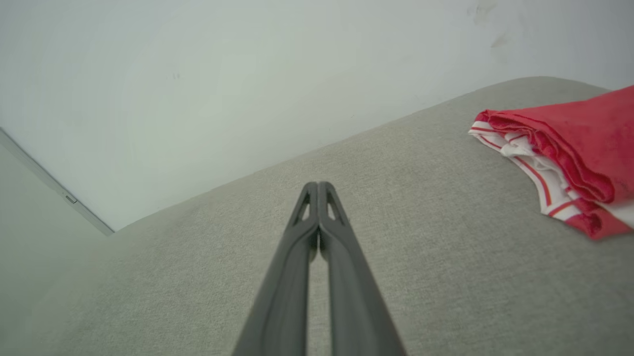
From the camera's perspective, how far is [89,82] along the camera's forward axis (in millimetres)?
648

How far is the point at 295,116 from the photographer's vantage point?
65.4 centimetres

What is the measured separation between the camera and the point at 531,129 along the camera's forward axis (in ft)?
0.70

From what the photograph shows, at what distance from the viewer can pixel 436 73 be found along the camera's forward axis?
0.57 meters

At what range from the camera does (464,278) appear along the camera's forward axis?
0.18 metres

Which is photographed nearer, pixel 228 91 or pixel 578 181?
pixel 578 181

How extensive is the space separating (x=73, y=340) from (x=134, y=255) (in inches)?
5.76

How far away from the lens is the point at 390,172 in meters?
0.31

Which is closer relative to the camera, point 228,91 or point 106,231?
point 228,91

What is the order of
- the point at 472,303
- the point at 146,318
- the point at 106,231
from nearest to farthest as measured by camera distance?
the point at 472,303, the point at 146,318, the point at 106,231

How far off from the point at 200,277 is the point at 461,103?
1.563 ft

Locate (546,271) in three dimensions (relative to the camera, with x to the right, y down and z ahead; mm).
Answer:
(162, 69, 162)

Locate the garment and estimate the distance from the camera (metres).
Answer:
[569,153], 0.178 metres

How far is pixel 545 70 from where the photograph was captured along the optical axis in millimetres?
543

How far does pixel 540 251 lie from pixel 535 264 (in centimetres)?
1.2

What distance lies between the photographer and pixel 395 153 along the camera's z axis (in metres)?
0.35

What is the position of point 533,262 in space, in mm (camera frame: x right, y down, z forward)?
(158, 65, 170)

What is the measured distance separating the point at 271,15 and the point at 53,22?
57.6cm
